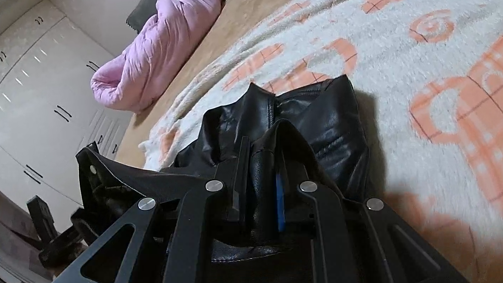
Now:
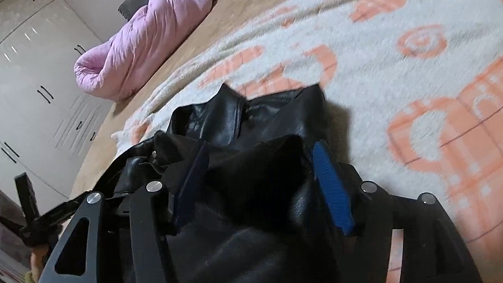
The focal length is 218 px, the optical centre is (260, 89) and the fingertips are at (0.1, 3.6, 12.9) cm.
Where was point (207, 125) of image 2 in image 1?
[241, 123]
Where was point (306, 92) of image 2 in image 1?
[335, 83]
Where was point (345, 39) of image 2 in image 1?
[361, 30]
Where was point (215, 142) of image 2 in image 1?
[252, 138]
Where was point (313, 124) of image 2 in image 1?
[345, 111]
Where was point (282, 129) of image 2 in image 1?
[317, 119]
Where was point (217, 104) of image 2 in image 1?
[249, 103]
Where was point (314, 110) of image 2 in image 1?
[345, 99]
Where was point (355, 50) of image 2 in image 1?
[372, 40]
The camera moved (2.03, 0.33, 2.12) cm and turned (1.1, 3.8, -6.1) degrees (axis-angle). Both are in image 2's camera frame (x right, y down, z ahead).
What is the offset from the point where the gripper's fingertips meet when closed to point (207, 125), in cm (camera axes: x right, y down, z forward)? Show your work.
Match in image 1: (241, 123)
Lens distortion: too large to triangulate
Estimated depth: about 30.3 cm
Right of the camera: about -7.7 cm
Down from the camera: about 5.0 cm
From the fingertips = (right, down, depth) - fingertips = (-7.7, 5.0, 30.3) - (0.1, 3.6, 12.9) = (-7.8, 1.4, 17.4) cm
If I closed now, would that point be between the fingertips? no
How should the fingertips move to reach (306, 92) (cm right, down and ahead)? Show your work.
Match in image 1: (335, 83)
Lens distortion: too large to triangulate
Estimated depth: about 20.6 cm
Right of the camera = (x - centre x) * depth / focal length = (306 - 260) * 20.6 / 218 = 4.3 cm
Down from the camera = (y - centre y) * depth / focal length = (92 - 89) * 20.6 / 218 = 0.3 cm
From the fingertips = (right, down, depth) - fingertips = (4.3, 0.3, 20.6) - (0.1, 3.6, 12.9) = (4.2, -3.3, 7.7) cm
If I closed now, would that point be between the fingertips? no
